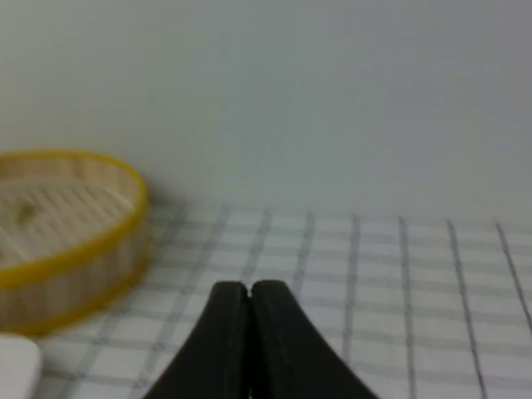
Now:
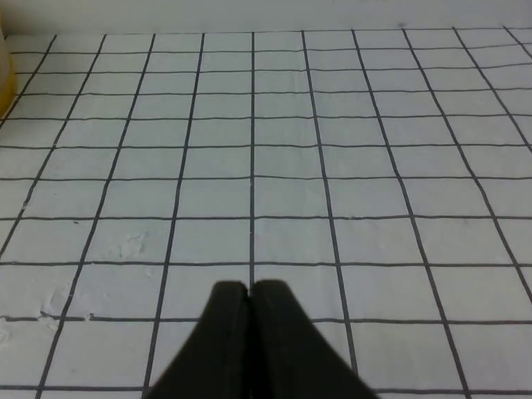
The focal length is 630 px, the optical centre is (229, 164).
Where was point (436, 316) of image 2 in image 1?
out of view
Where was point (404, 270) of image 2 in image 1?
out of view
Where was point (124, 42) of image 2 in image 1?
[239, 216]
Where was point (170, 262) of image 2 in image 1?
out of view
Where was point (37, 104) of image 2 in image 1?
[162, 270]
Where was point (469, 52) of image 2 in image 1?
out of view
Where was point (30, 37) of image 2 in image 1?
[161, 207]
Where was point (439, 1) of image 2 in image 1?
[531, 200]
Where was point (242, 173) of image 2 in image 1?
hidden
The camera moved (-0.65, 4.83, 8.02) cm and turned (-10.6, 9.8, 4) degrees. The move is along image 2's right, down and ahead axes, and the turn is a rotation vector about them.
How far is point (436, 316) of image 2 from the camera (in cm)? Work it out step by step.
Same point in image 1: out of view, so can't triangulate
Depth: about 30.7 cm
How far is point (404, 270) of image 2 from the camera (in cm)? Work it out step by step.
Same point in image 1: out of view, so can't triangulate
Depth: about 33.3 cm
